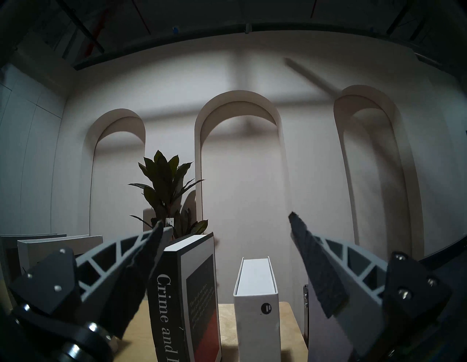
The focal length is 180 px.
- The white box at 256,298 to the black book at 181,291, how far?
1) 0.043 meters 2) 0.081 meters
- 2
